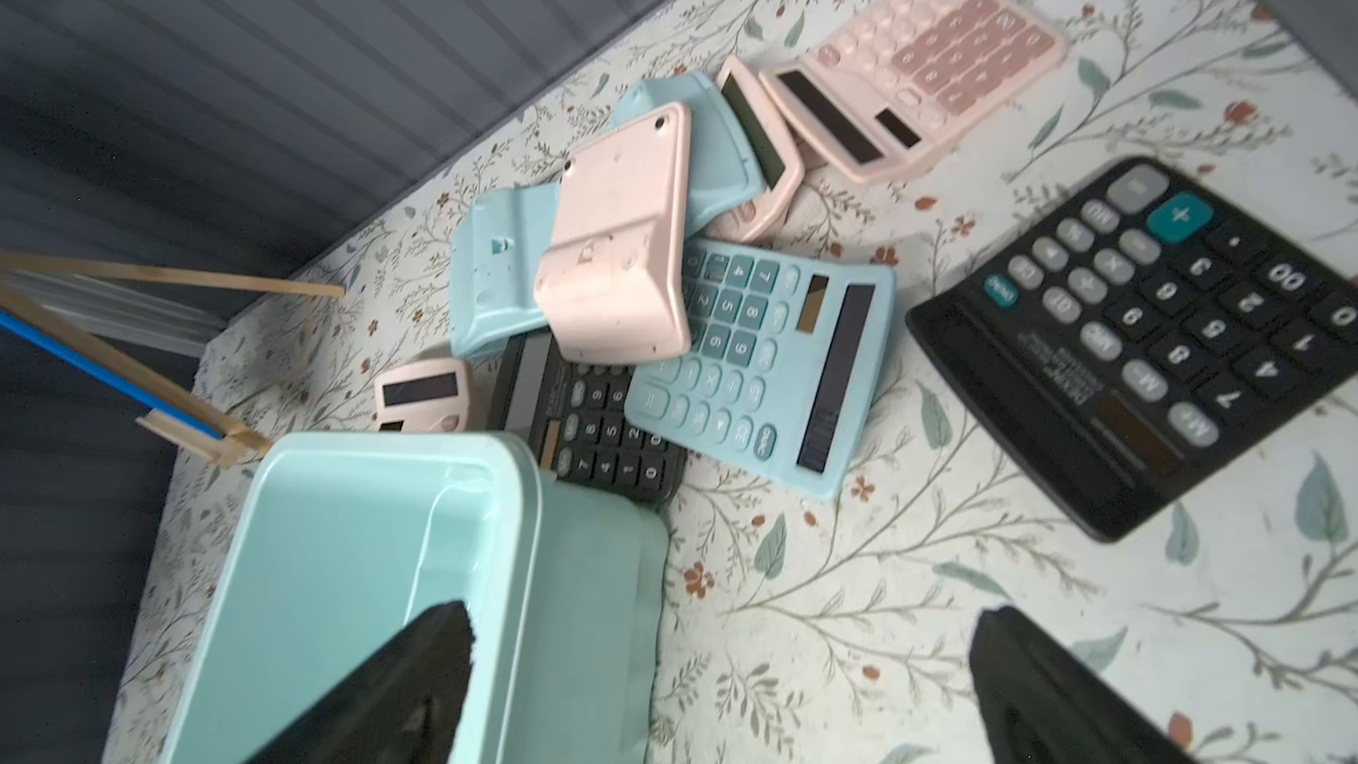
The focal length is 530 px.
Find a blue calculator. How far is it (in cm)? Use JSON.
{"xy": [762, 400], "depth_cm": 30.1}
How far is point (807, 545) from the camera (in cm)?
29.4
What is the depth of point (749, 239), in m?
0.348
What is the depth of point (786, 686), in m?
0.276
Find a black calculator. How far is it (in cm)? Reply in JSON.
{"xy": [1154, 330], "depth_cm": 23.2}
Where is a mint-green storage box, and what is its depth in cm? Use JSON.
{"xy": [387, 525], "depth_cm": 34.9}
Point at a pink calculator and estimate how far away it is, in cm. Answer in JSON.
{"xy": [926, 63], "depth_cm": 32.3}
